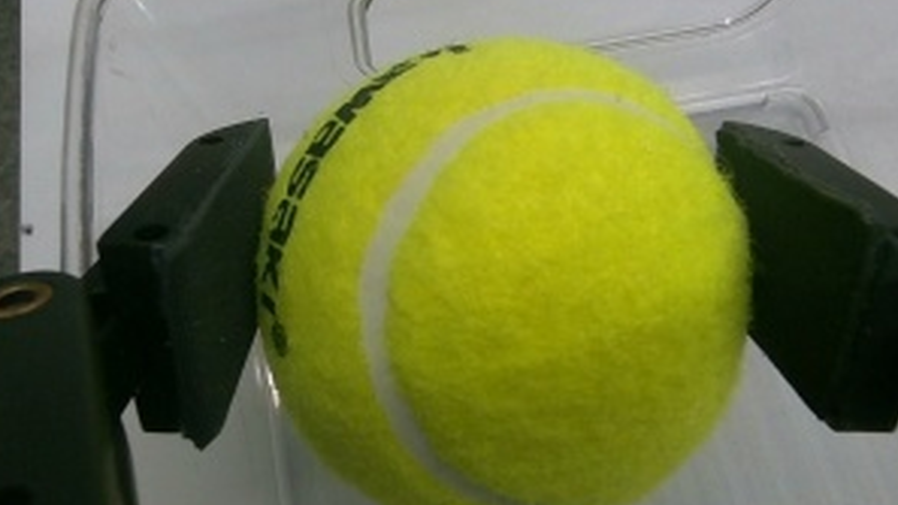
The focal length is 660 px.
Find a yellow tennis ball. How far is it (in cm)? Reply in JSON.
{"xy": [506, 282], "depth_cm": 5.8}
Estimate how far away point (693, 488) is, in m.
0.138
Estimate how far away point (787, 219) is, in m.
0.088
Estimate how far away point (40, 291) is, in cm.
7.4
